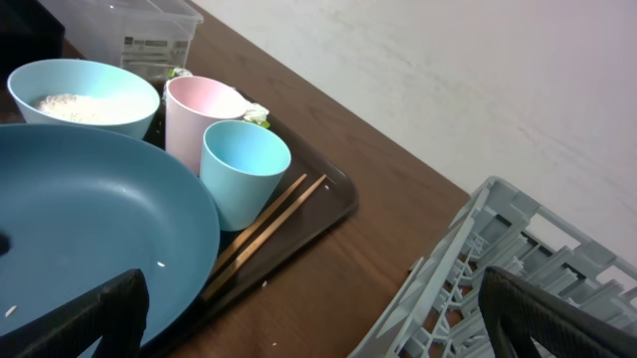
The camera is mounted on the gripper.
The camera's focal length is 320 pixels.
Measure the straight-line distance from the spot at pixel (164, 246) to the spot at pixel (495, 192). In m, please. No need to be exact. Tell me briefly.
About 0.39 meters.

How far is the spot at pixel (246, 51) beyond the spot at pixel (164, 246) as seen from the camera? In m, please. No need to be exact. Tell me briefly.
My estimate is 0.44 meters.

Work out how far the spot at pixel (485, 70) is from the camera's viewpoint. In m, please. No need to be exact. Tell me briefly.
Roughly 0.52 meters.

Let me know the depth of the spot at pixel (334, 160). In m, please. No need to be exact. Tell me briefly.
About 0.49 meters.

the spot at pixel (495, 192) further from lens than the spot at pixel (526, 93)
no

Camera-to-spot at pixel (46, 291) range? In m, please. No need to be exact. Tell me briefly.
It's about 0.21 meters away.

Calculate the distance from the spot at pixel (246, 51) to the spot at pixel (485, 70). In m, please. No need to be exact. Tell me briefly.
Approximately 0.47 meters.

